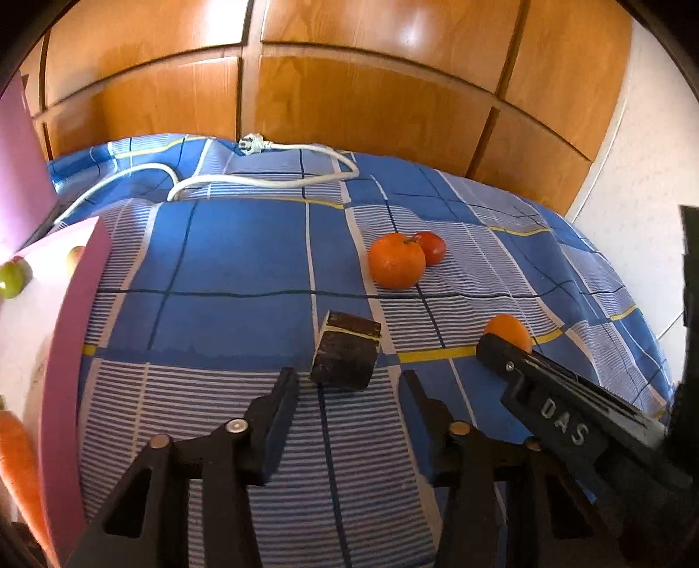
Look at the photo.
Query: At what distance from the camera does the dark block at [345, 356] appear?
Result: 11.0 cm from the camera.
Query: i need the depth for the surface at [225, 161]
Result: Roughly 26.4 cm from the viewpoint.
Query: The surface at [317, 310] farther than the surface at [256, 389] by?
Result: About 4.0 cm.
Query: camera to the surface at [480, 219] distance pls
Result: 29.0 cm.
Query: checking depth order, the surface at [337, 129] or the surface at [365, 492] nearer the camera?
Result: The surface at [365, 492], I think.
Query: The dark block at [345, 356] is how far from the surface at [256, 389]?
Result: About 4.8 cm apart.
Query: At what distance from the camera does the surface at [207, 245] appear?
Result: 17.1 cm, roughly.
